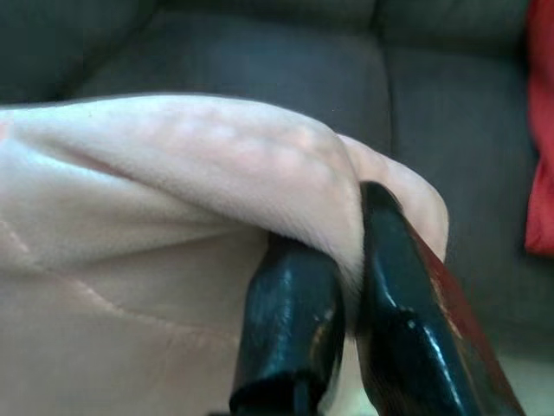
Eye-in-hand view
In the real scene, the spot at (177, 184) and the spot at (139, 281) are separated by 0.03 m, point to point.
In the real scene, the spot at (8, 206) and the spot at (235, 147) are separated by 0.05 m, point to point.
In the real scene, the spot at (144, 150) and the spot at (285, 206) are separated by 0.03 m, point to point.
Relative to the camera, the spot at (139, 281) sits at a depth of 0.09 m.
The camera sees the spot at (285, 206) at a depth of 0.06 m.
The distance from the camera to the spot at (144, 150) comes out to 0.07 m.
